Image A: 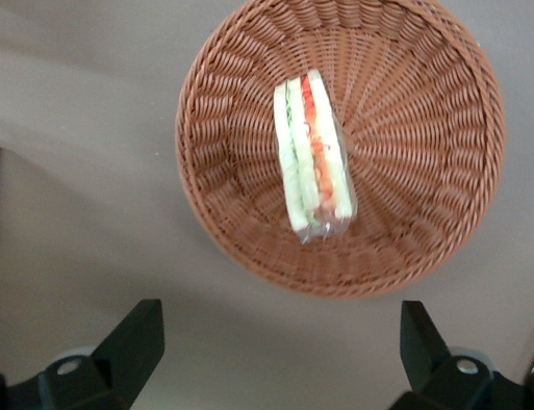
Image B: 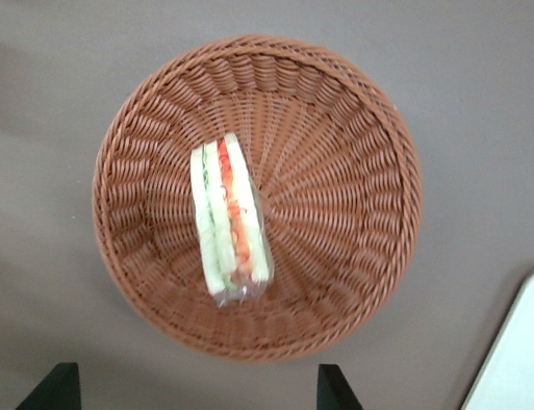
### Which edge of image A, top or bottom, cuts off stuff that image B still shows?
top

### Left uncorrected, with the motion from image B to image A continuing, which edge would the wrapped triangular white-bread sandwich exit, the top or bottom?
top

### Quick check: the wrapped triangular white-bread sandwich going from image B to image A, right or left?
right

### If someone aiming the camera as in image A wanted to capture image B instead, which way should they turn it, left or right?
right

